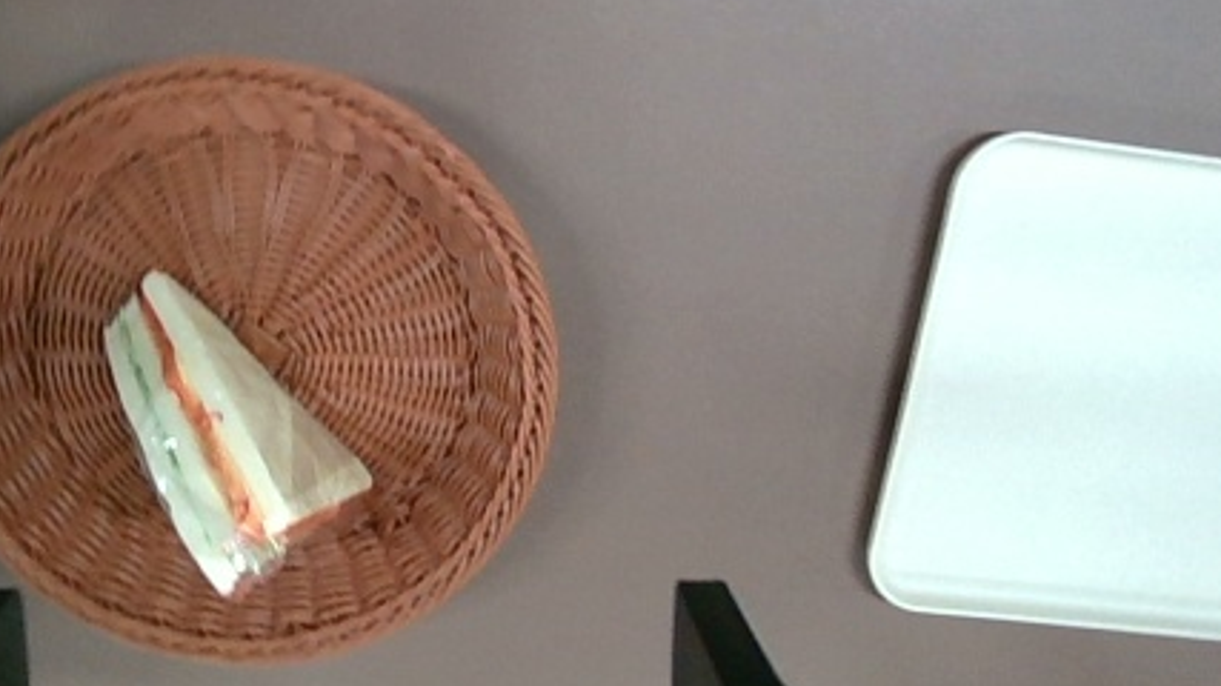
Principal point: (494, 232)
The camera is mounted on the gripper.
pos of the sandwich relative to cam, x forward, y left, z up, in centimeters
(47.1, 11.4, -8.7)
